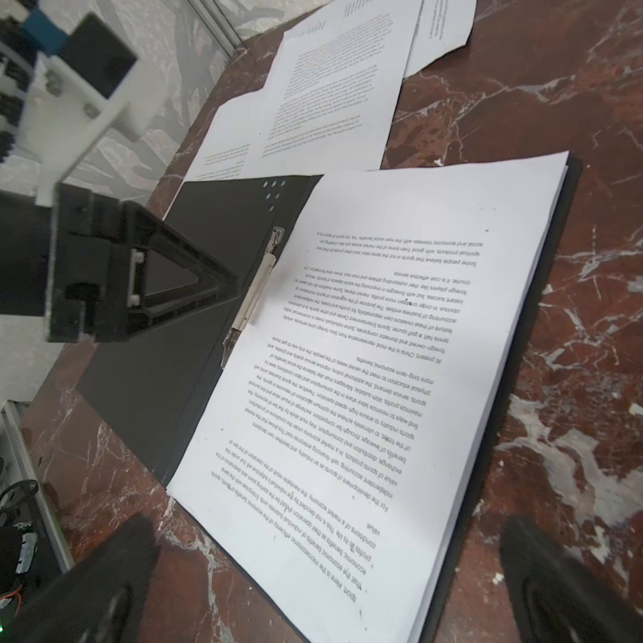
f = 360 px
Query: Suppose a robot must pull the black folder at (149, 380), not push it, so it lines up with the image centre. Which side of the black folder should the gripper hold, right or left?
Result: right
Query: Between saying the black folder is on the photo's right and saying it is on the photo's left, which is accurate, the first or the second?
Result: the second
